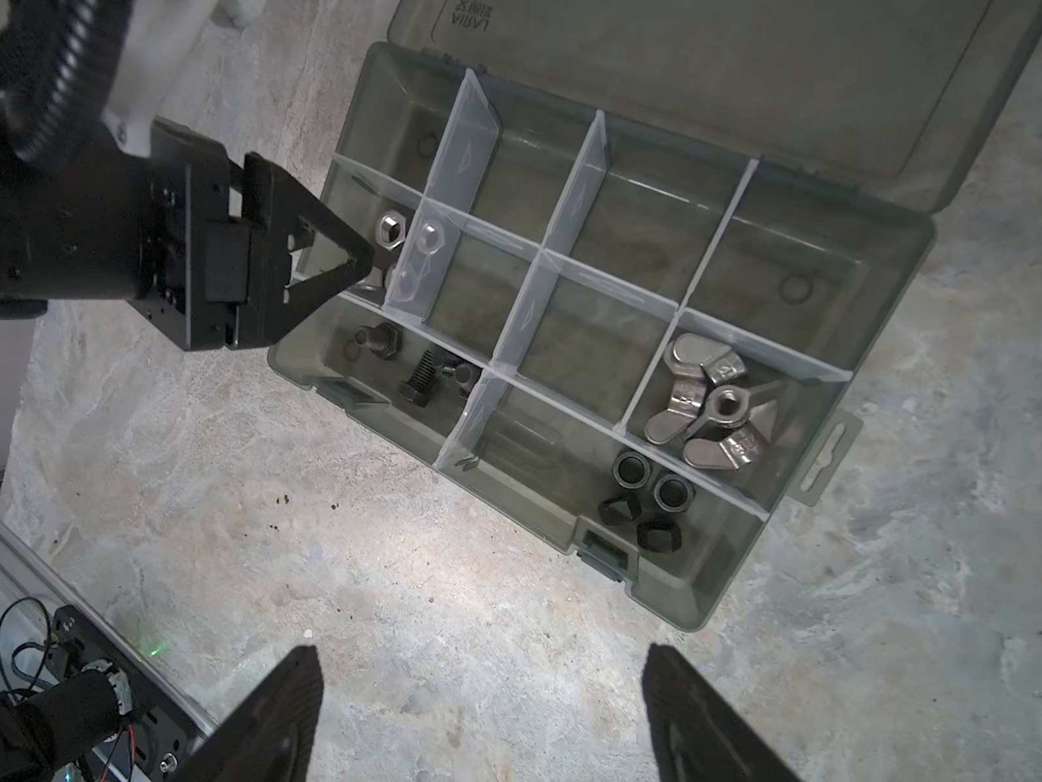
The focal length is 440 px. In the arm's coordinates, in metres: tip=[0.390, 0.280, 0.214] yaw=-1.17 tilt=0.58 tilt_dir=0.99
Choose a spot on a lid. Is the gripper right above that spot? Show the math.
Lid: pixel (859, 90)
Going straight down, the gripper lands at: (580, 508)
Offset right in the picture ≈ 0.139 m
Offset up in the picture ≈ 0.205 m
Picture right, in the arm's axes = (cos(yaw), sin(yaw)) = (cos(-1.17), sin(-1.17)) = (0.390, -0.921)
Picture up, in the arm's axes = (-sin(yaw), cos(yaw)) = (0.921, 0.390)
Move = offset right × picture right + offset up × picture up = 0.139 × (0.390, -0.921) + 0.205 × (0.921, 0.390) = (0.243, -0.048) m
Goal = tip + move = (0.390, 0.280) + (0.243, -0.048) = (0.633, 0.232) m
Distance to move = √(0.243² + (-0.048)²) = 0.248 m
Lined up (within 0.02 m)? 0.248 ≥ 0.02, so no
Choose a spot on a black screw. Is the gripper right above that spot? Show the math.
Black screw: pixel (417, 386)
Going straight down, the gripper lands at: (580, 508)
Offset right in the picture ≈ -0.107 m
Offset up in the picture ≈ 0.073 m
Picture right, in the arm's axes = (cos(yaw), sin(yaw)) = (cos(-1.17), sin(-1.17)) = (0.390, -0.921)
Picture up, in the arm's axes = (-sin(yaw), cos(yaw)) = (0.921, 0.390)
Move = offset right × picture right + offset up × picture up = -0.107 × (0.390, -0.921) + 0.073 × (0.921, 0.390) = (0.026, 0.127) m
Goal = tip + move = (0.390, 0.280) + (0.026, 0.127) = (0.416, 0.407) m
Distance to move = √(0.026² + 0.127²) = 0.130 m
Lined up (within 0.02 m)? 0.130 ≥ 0.02, so no
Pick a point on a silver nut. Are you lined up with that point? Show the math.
Silver nut: pixel (391, 226)
Going straight down, the gripper lands at: (580, 508)
Offset right in the picture ≈ -0.129 m
Offset up in the picture ≈ 0.180 m
Picture right, in the arm's axes = (cos(yaw), sin(yaw)) = (cos(-1.17), sin(-1.17)) = (0.390, -0.921)
Picture up, in the arm's axes = (-sin(yaw), cos(yaw)) = (0.921, 0.390)
Move = offset right × picture right + offset up × picture up = -0.129 × (0.390, -0.921) + 0.180 × (0.921, 0.390) = (0.115, 0.189) m
Goal = tip + move = (0.390, 0.280) + (0.115, 0.189) = (0.505, 0.469) m
Distance to move = √(0.115² + 0.189²) = 0.221 m
Lined up (within 0.02 m)? 0.221 ≥ 0.02, so no
